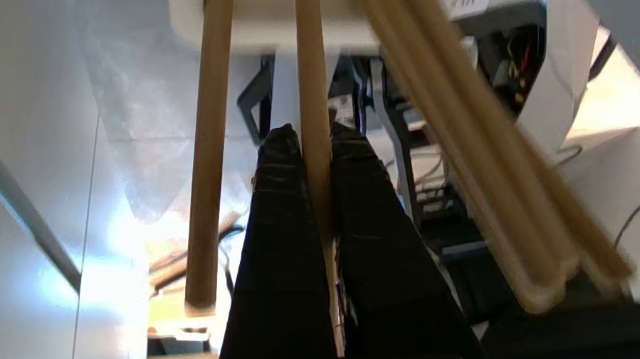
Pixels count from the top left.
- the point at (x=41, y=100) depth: 55 cm
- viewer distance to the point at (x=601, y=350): 40 cm
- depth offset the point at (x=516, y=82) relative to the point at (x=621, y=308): 35 cm
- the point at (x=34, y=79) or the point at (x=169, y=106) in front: the point at (x=34, y=79)
